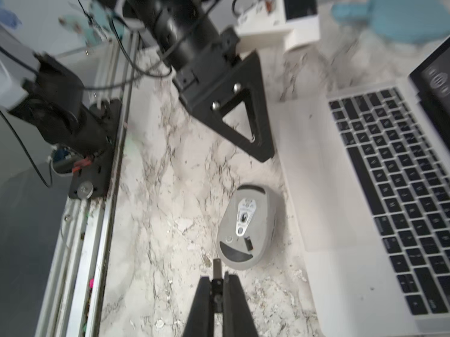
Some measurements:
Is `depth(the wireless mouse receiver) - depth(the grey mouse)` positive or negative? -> negative
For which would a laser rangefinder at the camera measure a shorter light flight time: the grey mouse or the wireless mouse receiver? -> the wireless mouse receiver
